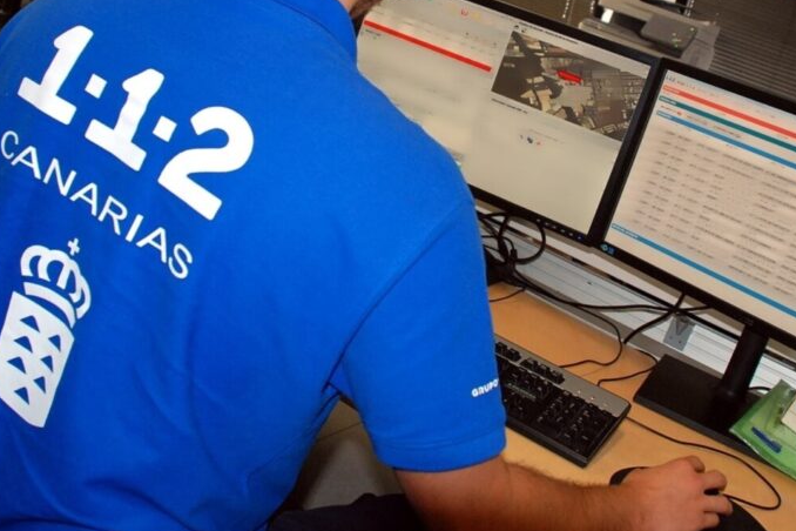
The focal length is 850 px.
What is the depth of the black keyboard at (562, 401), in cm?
112.2
